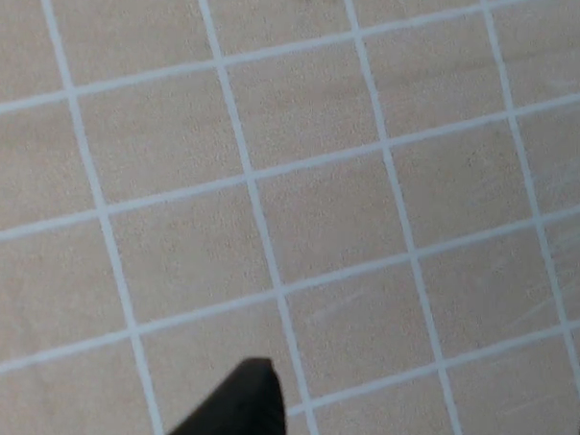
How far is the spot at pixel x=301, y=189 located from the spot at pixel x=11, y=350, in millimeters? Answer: about 104 millimeters
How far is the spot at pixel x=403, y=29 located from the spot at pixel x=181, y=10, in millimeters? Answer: about 76 millimeters
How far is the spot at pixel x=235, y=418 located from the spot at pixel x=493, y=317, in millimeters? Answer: about 219 millimeters
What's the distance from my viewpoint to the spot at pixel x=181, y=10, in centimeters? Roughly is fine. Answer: about 30 centimeters
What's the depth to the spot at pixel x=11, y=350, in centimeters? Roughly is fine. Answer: about 29 centimeters
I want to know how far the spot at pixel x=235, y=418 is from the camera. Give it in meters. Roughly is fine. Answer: about 0.10 meters
